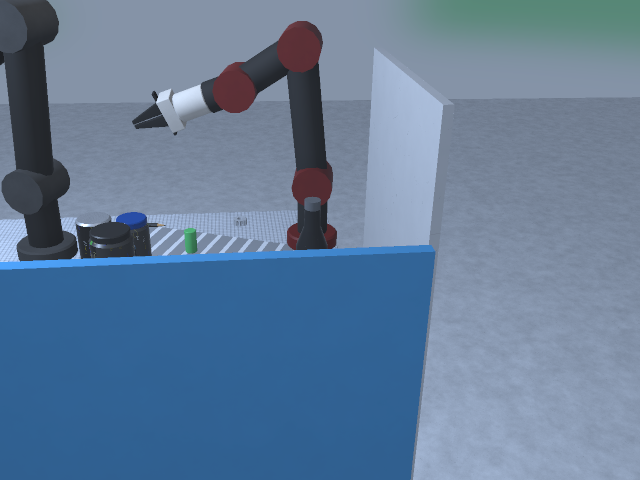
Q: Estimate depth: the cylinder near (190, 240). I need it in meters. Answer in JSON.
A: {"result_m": 1.50}
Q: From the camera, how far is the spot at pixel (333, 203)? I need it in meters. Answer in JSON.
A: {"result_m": 3.70}
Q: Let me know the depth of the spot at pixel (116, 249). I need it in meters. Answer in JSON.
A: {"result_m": 1.24}
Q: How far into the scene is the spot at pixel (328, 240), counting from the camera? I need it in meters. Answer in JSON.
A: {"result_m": 1.52}
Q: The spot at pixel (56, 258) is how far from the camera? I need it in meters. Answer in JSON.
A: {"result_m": 1.44}
